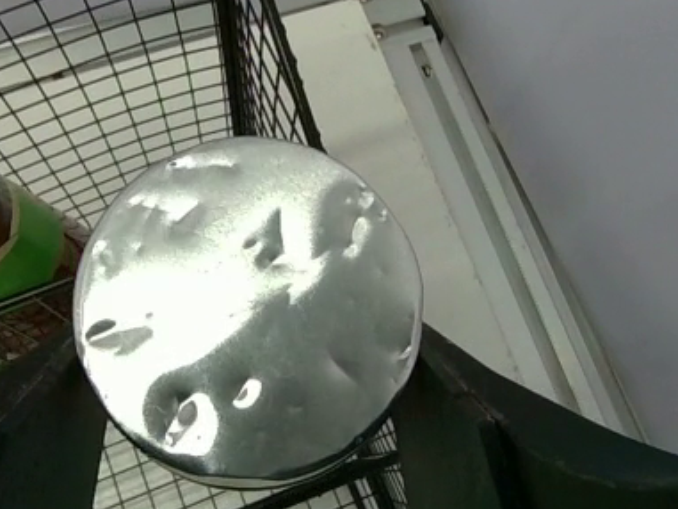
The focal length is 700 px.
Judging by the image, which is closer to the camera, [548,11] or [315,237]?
[315,237]

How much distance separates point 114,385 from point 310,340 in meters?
0.032

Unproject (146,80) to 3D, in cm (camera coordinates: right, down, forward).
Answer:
(-11.7, -10.6, 41.2)

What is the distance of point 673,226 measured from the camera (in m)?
0.336

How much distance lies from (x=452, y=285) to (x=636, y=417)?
0.121 m

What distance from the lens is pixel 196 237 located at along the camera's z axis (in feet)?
0.376

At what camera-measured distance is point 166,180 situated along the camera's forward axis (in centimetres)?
11.7

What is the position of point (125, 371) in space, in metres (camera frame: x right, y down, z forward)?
(-0.034, 0.018, 0.108)

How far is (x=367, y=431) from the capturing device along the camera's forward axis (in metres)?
0.110

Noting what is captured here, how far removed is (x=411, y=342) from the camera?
11.4 cm

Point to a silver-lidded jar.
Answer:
(248,310)

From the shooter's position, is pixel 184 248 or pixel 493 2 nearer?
pixel 184 248

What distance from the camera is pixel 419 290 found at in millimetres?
118

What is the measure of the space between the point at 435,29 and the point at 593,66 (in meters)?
0.143

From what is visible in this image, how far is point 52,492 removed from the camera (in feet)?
0.337

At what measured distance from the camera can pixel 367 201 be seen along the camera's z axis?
11.9 cm

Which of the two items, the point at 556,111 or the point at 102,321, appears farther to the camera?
the point at 556,111

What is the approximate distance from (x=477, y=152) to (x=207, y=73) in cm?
17.2
